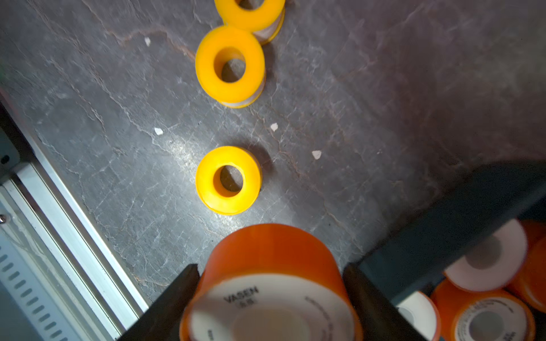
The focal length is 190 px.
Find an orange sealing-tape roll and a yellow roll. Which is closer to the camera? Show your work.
Orange sealing-tape roll: pixel (270, 293), depth ≈ 6.8 cm
Yellow roll: pixel (228, 43), depth ≈ 15.8 cm
Compare the depths: 6.8 < 15.8
Closer: orange sealing-tape roll
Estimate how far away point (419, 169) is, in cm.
18.5
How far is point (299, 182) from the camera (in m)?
0.191
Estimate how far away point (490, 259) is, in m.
0.160
